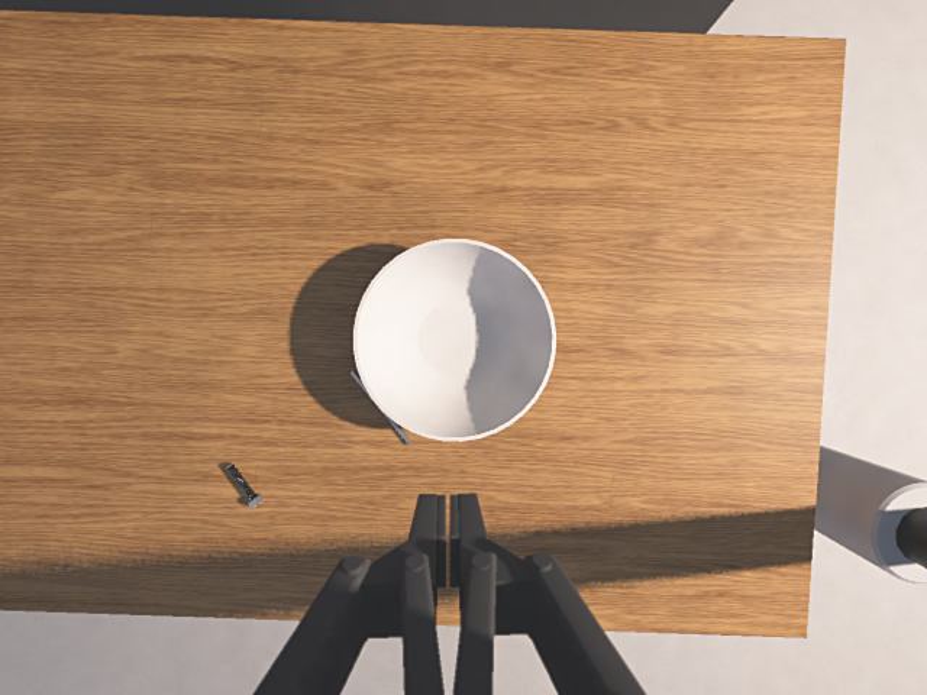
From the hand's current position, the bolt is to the left.
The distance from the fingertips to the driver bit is 29.7 cm.
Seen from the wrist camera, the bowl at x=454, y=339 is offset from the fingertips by 0.6 cm right.
